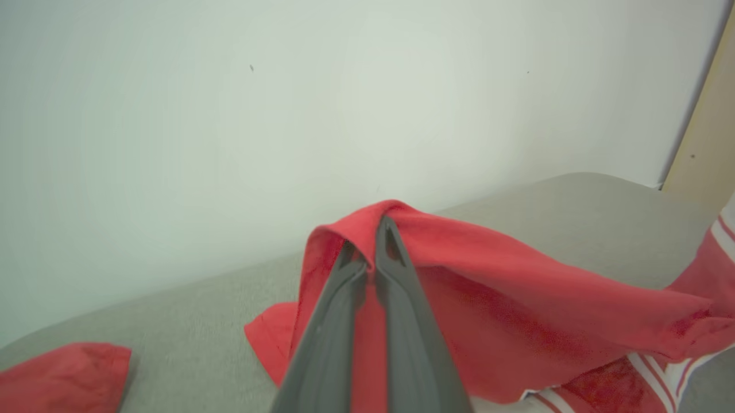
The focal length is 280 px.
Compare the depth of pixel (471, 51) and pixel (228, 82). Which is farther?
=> pixel (471, 51)
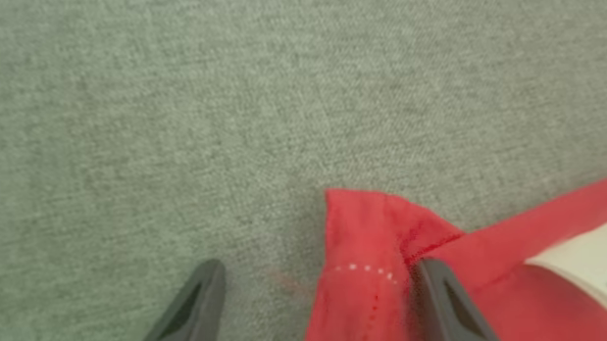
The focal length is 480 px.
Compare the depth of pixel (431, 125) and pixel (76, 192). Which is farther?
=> pixel (431, 125)
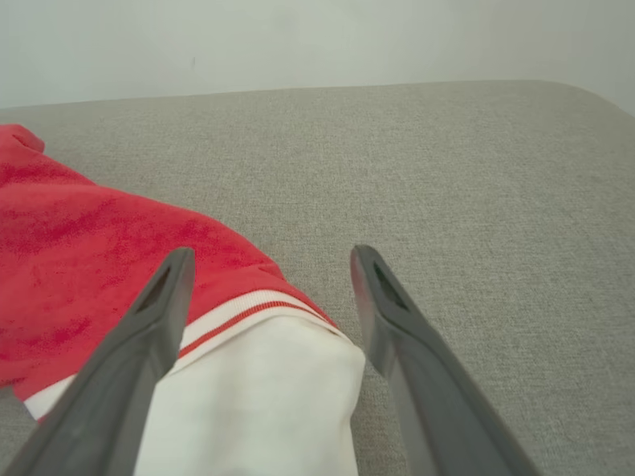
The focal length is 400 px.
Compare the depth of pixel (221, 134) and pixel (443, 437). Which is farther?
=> pixel (221, 134)
